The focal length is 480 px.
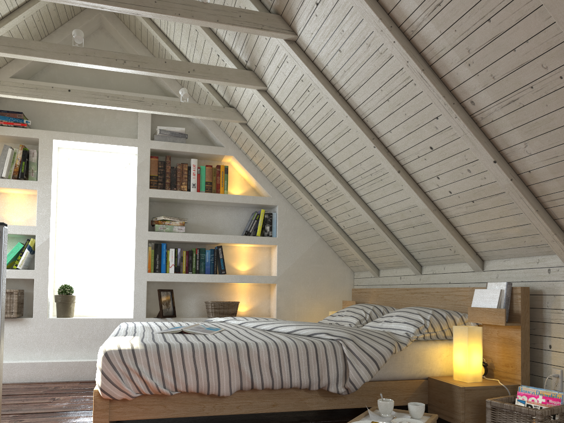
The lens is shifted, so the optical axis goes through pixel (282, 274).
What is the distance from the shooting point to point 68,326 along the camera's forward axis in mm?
3579

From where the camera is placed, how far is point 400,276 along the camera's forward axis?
11.2ft

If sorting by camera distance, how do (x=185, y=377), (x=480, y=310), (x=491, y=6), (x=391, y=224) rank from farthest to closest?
(x=391, y=224) > (x=480, y=310) > (x=185, y=377) > (x=491, y=6)

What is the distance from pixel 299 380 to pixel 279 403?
0.14m

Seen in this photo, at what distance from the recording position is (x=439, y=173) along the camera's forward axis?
229cm

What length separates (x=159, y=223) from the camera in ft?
12.5

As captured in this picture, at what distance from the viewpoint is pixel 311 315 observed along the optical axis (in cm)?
409

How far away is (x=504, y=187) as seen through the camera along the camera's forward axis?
198cm

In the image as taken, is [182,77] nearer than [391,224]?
Yes

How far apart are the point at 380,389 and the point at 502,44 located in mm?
1481

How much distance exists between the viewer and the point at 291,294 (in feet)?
13.3

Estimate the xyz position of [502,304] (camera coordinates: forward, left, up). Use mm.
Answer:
(2233, -1015, -138)

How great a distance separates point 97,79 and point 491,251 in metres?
3.25

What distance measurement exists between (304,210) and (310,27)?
6.08ft

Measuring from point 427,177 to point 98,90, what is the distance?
265 centimetres

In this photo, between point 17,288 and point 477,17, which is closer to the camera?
point 477,17

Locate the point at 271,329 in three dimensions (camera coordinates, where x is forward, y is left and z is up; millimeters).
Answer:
(2627, 58, -299)

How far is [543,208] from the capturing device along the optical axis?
196 cm

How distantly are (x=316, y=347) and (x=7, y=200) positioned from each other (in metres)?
2.86

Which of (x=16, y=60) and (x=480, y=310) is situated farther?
(x=16, y=60)

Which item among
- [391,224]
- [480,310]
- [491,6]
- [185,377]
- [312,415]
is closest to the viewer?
[491,6]

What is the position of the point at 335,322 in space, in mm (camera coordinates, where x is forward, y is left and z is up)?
(3389, -372, -336)

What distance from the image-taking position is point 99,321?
364 cm
